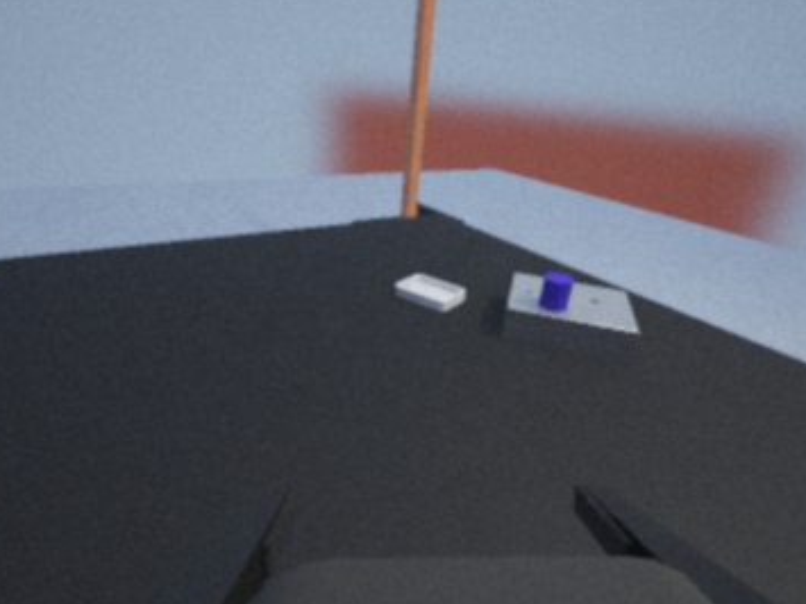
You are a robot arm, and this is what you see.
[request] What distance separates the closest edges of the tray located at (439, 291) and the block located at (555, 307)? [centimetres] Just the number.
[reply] 5
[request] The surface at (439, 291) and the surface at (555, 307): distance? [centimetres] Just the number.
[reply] 15
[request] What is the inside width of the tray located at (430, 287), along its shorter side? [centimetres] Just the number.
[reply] 5
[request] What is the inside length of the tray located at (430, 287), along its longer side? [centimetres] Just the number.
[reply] 6
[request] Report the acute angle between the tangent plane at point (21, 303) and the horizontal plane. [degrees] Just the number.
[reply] 0
